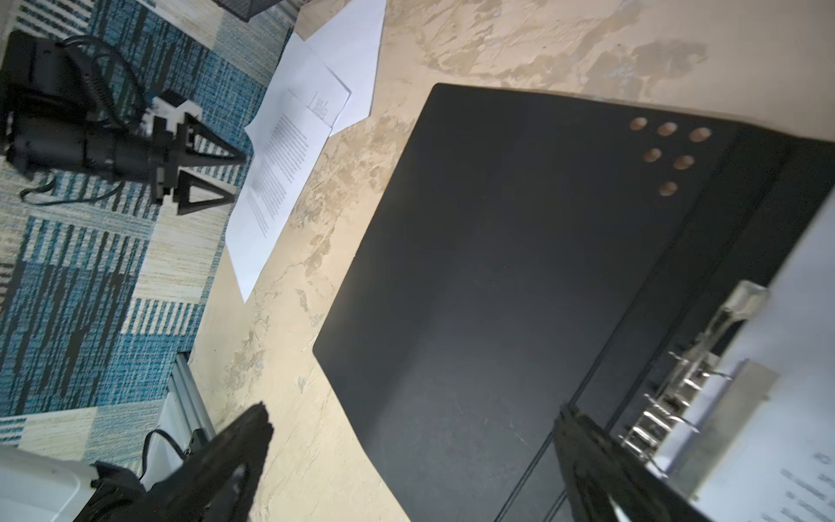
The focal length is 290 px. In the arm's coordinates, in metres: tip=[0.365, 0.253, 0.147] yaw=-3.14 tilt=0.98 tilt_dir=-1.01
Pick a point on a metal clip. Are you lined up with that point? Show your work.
Metal clip: pixel (677, 396)
Going straight down, the gripper lands at: (530, 391)
Error right in the image: about 0.072 m
Error up in the image: about 0.001 m
Image right, in the arm's axes = (cos(yaw), sin(yaw)) = (cos(-3.14), sin(-3.14)) = (-1.000, -0.002)
Image up, in the arm's axes = (-sin(yaw), cos(yaw)) = (0.002, -1.000)
Move = error right * image right + error up * image up = 0.072 * (-1.000, -0.002) + 0.001 * (0.002, -1.000) = (-0.072, -0.001) m
New position = tip + move = (0.365, 0.253) + (-0.072, -0.001) = (0.293, 0.252) m
Length of the move = sqrt((-0.072)^2 + (-0.001)^2) = 0.072 m
Lined up (within 0.02 m)? 0.072 >= 0.02, so no
